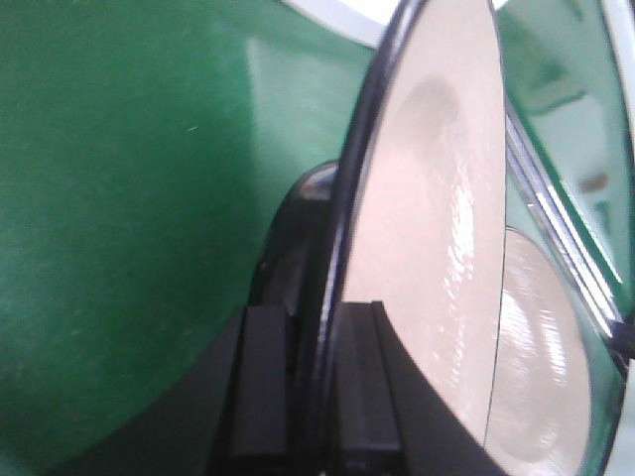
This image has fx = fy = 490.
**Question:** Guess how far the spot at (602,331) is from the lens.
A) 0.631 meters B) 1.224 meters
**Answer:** A

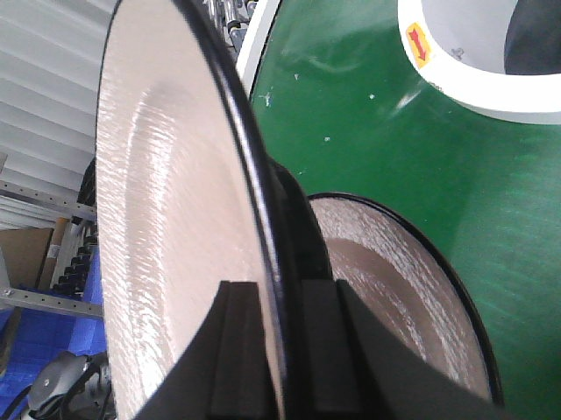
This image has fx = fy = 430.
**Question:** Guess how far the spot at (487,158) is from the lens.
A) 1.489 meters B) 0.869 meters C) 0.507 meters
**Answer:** C

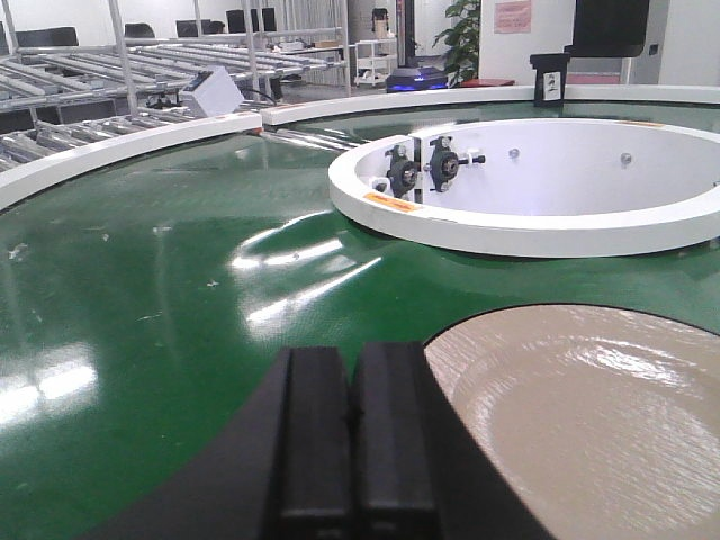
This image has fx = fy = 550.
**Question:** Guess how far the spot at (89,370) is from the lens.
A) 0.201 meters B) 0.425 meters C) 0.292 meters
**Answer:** B

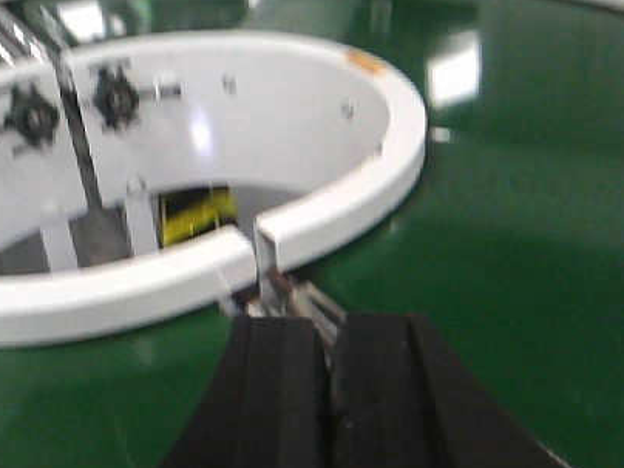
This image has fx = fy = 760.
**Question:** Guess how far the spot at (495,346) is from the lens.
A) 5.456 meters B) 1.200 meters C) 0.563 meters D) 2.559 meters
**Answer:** C

